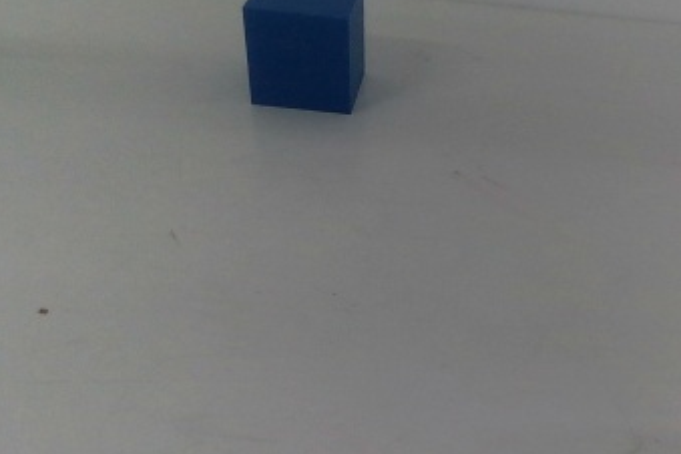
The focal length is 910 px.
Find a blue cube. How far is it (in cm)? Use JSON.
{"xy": [302, 41], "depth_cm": 44.7}
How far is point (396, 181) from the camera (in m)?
0.430
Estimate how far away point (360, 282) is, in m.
0.368
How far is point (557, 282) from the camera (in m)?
0.380
